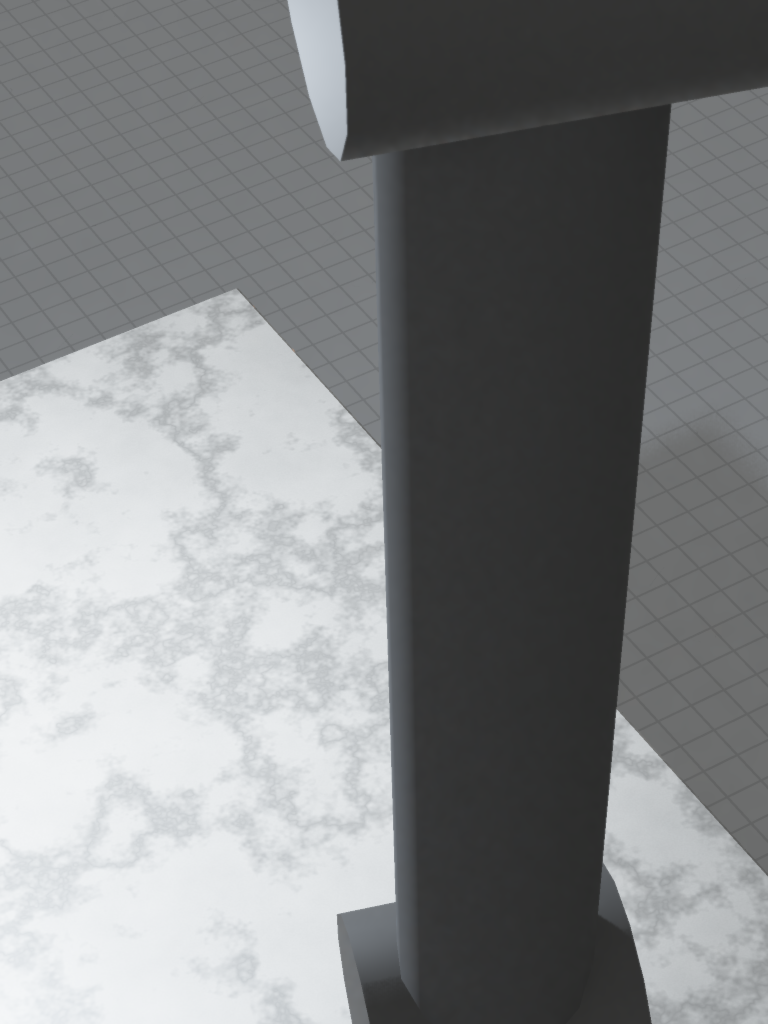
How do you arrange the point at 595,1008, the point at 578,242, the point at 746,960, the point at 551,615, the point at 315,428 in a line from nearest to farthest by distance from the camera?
the point at 578,242, the point at 551,615, the point at 595,1008, the point at 746,960, the point at 315,428

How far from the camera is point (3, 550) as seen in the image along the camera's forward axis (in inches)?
54.46

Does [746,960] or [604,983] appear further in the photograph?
[746,960]

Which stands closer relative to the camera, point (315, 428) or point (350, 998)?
point (350, 998)

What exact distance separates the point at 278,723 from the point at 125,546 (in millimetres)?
148

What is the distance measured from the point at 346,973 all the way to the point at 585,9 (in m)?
0.525

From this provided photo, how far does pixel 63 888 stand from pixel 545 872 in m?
0.431

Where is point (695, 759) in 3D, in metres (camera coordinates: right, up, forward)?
(0.262, -0.208, 2.346)

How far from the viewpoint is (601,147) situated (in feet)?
1.927

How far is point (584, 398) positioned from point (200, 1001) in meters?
0.577

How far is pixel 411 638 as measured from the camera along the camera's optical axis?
0.753 metres

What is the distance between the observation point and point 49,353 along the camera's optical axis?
2802mm

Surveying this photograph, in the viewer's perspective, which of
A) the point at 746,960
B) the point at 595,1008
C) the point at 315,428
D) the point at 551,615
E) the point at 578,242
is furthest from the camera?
the point at 315,428

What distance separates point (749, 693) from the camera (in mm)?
2398

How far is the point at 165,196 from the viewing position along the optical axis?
9.805 feet

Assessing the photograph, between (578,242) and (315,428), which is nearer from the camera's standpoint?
(578,242)

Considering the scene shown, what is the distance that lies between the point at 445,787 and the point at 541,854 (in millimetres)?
45

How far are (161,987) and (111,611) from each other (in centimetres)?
23.2

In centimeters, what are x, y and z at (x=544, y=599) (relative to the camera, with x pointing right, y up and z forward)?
(4.1, -2.3, 71.8)

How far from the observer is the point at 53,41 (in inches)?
127.10

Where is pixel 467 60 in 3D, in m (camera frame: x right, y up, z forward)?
(0.016, 0.088, 0.543)

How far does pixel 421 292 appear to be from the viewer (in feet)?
2.073

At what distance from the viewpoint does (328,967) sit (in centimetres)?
117.8
